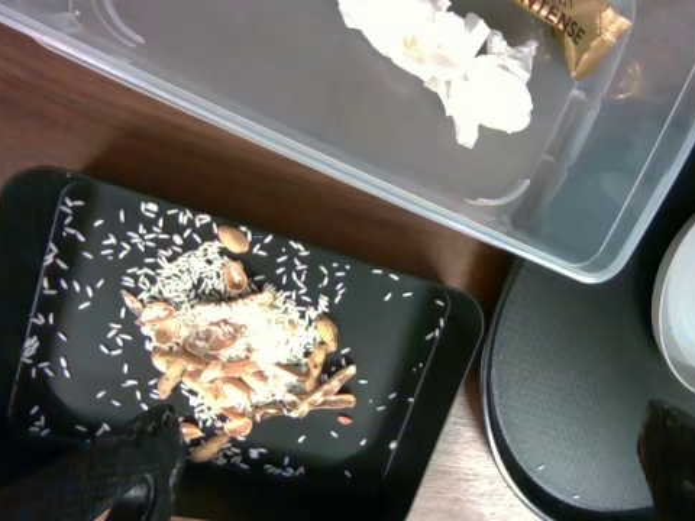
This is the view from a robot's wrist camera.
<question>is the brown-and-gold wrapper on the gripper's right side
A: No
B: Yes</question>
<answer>B</answer>
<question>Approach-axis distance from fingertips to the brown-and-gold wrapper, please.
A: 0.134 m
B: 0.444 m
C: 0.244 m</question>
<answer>C</answer>
